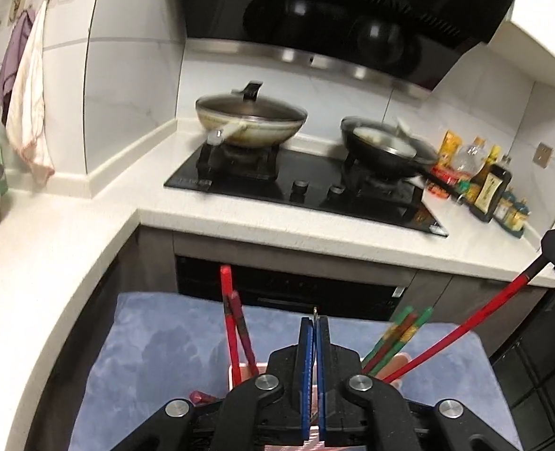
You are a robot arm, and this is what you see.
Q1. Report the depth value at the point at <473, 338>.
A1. 47.3 centimetres

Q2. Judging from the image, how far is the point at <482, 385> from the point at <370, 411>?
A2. 52.3 centimetres

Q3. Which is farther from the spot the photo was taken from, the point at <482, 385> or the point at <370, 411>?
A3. The point at <482, 385>

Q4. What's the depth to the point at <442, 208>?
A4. 89.1 centimetres

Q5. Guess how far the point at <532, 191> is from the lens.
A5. 85.5 centimetres

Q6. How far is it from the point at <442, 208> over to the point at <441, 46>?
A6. 56.5 centimetres

